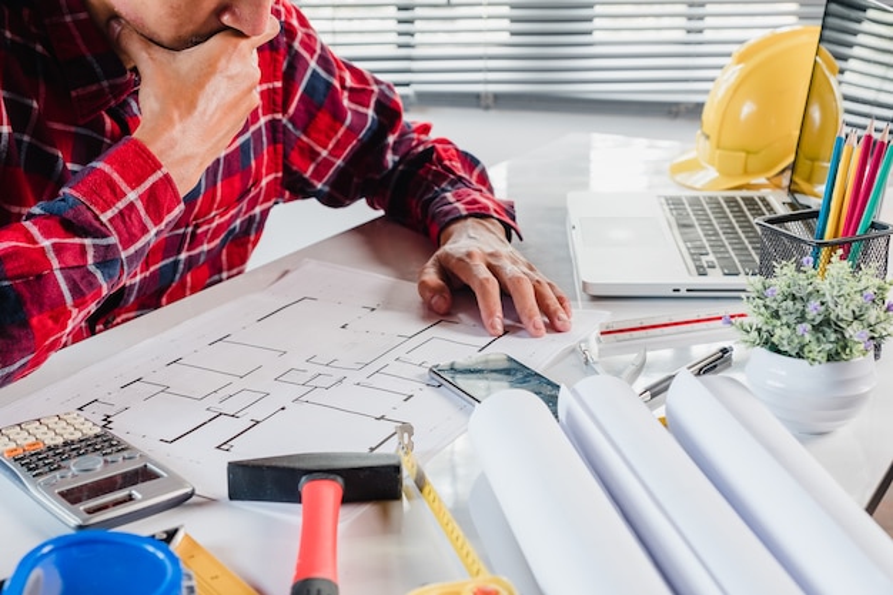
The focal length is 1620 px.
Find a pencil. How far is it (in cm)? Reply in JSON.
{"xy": [838, 199], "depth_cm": 146.4}
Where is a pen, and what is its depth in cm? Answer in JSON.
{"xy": [694, 368], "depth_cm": 140.0}
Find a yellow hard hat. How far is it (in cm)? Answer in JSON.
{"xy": [766, 114], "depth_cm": 205.9}
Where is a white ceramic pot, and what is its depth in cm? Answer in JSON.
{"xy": [810, 388], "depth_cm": 128.5}
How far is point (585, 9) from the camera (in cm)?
279.5
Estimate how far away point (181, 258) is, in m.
1.801
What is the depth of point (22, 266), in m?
1.393
